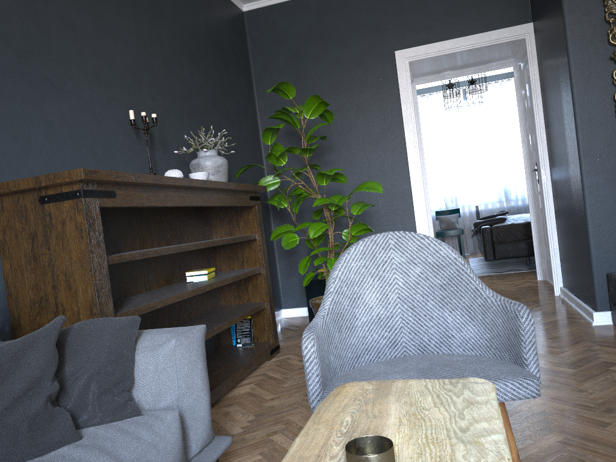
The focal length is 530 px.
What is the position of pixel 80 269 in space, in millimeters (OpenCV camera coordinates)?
(-838, 111, 1963)

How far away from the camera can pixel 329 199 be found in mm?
3767

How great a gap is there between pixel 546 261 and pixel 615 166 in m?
2.14

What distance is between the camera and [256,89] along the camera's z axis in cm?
510

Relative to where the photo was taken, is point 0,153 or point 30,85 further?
point 30,85

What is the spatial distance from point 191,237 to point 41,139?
1.28 metres

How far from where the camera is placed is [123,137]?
2.95 meters

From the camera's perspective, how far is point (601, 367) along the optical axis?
2.58 meters

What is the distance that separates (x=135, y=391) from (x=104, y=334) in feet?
0.63

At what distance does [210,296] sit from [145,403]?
211cm

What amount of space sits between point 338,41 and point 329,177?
66.2 inches

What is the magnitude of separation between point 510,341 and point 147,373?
1055mm

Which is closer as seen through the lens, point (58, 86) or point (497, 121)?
point (58, 86)

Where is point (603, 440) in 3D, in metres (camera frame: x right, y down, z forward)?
(1.02, 0.69, 1.84)

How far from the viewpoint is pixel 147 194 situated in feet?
7.71

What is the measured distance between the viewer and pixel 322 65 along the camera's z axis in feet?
16.1

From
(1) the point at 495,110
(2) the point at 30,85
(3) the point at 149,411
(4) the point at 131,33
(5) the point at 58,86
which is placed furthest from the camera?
(1) the point at 495,110

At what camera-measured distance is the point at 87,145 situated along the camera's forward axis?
266 centimetres

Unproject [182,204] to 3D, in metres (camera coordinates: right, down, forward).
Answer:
(-0.62, -0.17, 2.64)

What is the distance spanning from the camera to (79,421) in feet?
4.53

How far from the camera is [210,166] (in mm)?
3267

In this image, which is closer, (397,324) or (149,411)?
(149,411)

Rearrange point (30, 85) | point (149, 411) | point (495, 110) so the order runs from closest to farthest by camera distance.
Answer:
point (149, 411) → point (30, 85) → point (495, 110)
